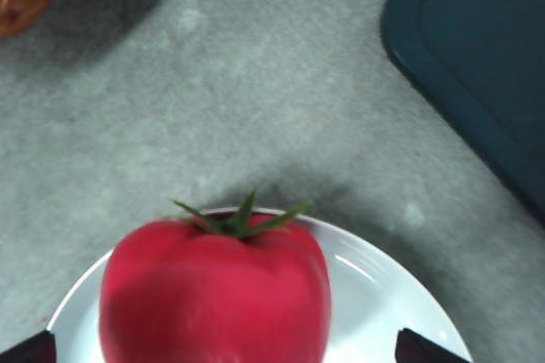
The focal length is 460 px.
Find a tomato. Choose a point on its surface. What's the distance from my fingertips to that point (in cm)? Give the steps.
Where the fingertips would meet: at (229, 344), depth ~ 12.3 cm
Tomato: at (213, 319), depth ~ 12.1 cm
Ahead = object depth - fingertip depth = 12.1 - 12.3 = -0.2 cm
Right of the fingertips ~ -0.4 cm
Down from the fingertips ~ -0.7 cm
Straight-line distance = sqrt(ahead**2 + right**2 + down**2) = sqrt((-0.2)**2 + (-0.4)**2 + (-0.7)**2) = 0.8 cm
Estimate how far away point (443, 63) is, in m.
0.176
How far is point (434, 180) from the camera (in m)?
0.184
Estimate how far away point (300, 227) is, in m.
0.169
